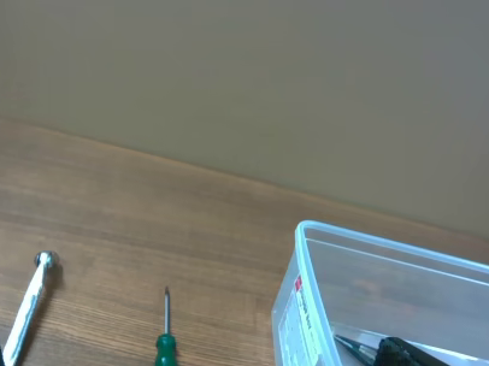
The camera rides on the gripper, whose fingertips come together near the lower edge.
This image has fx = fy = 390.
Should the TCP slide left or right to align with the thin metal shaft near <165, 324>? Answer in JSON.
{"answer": "left"}
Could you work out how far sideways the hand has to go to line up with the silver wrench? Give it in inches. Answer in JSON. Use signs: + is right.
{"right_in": -4.9}
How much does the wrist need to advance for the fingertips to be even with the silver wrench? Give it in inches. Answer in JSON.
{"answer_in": 8.4}
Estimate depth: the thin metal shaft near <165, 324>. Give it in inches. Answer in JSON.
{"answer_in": 12.9}
